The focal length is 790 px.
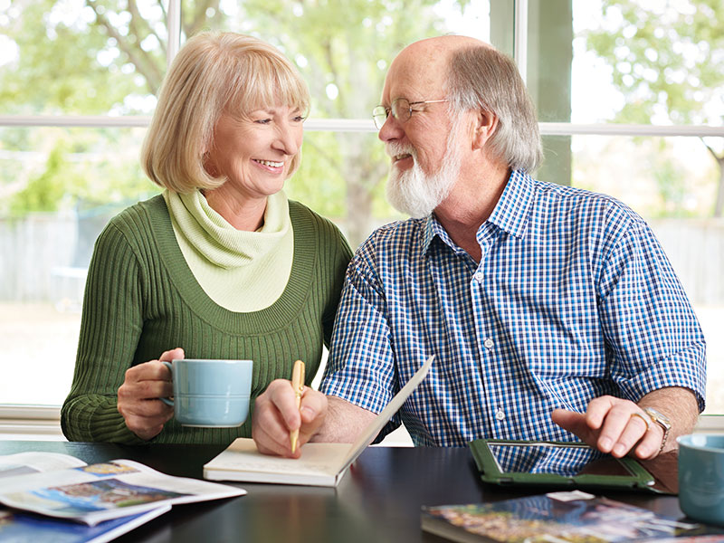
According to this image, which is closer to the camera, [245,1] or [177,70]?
[177,70]

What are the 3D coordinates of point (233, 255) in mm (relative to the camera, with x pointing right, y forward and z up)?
(-292, 1786, 36)

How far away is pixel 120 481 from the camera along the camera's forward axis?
1016 mm

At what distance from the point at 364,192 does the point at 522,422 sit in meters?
1.30

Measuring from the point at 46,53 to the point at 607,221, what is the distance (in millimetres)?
2060

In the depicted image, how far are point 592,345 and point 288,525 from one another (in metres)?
0.93

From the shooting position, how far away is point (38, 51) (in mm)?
2748

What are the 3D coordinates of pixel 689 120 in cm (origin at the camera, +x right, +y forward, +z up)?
(109, 263, 50)

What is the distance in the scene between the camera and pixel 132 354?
1.69m

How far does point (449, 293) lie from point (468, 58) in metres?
0.56

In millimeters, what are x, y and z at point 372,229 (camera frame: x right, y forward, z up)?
(36, 2744, 147)

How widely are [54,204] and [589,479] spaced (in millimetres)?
2220

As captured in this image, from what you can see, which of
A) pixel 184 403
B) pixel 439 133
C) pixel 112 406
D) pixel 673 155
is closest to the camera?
pixel 184 403

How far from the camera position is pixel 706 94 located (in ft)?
8.68

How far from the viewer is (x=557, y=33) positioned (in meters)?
2.60

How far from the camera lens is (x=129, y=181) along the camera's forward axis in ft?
8.86

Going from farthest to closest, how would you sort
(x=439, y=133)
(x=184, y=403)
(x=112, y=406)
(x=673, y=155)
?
1. (x=673, y=155)
2. (x=439, y=133)
3. (x=112, y=406)
4. (x=184, y=403)

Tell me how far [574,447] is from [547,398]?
0.35 m

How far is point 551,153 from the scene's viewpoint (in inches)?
101

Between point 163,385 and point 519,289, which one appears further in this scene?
point 519,289

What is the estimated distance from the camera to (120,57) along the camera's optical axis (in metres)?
2.73

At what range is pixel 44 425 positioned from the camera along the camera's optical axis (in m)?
2.66

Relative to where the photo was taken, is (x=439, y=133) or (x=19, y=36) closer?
(x=439, y=133)
